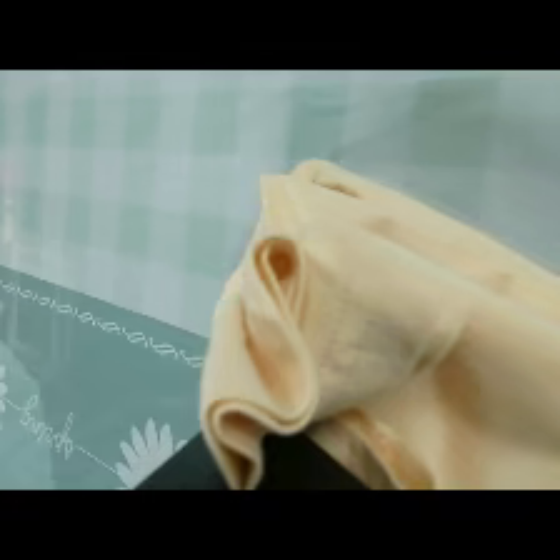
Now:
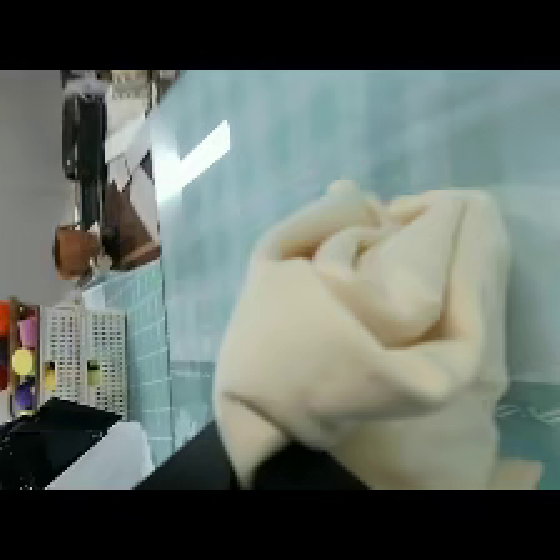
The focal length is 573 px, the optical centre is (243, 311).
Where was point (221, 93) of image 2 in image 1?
out of view
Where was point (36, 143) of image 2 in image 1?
out of view
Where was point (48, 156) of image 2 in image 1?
out of view
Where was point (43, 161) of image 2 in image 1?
out of view
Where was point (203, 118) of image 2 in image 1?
out of view
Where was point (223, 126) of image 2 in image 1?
out of view
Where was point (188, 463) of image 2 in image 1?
on the gripper
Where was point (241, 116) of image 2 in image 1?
out of view
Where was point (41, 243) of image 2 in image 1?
out of view
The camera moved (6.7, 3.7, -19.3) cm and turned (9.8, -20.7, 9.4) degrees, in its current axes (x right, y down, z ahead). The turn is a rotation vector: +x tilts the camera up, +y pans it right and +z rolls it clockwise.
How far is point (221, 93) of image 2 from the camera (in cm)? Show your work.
Same point in image 1: out of view, so can't triangulate
Depth ~ 61.0 cm
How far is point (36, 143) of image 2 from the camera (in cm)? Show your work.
Same point in image 1: out of view, so can't triangulate
Depth ~ 194.8 cm
